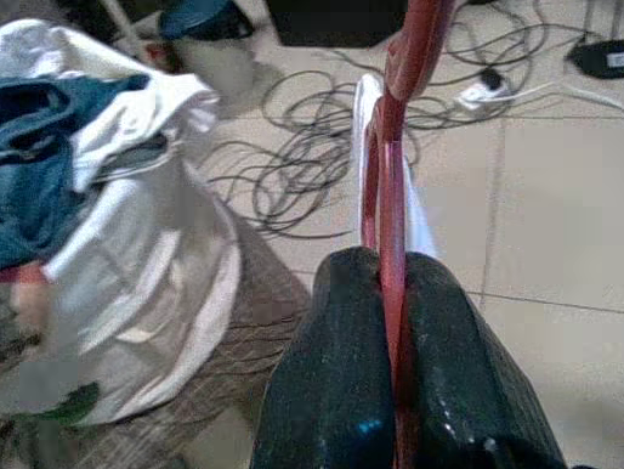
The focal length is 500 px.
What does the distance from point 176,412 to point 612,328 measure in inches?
31.84

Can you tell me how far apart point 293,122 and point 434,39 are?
143.6cm

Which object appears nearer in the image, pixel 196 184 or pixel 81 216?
pixel 81 216

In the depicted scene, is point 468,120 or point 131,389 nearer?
point 131,389

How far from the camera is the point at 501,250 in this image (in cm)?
106.9

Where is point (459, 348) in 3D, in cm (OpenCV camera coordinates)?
(1.9, 1.5, 6.3)

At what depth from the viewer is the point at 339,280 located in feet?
0.254

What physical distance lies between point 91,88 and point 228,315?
0.319m

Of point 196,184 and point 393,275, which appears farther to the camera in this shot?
point 196,184

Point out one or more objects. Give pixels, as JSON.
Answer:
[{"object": "red wire", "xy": [417, 20]}]

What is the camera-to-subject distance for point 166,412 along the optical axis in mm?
605

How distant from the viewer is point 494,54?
4.776 feet

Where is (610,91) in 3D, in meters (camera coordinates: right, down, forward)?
(0.806, -0.386, 1.270)

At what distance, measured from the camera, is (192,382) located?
615 mm

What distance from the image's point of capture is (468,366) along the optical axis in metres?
0.061

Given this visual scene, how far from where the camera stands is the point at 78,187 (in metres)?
0.444

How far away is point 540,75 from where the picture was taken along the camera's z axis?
136.1 centimetres

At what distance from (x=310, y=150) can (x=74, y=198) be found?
3.187 feet
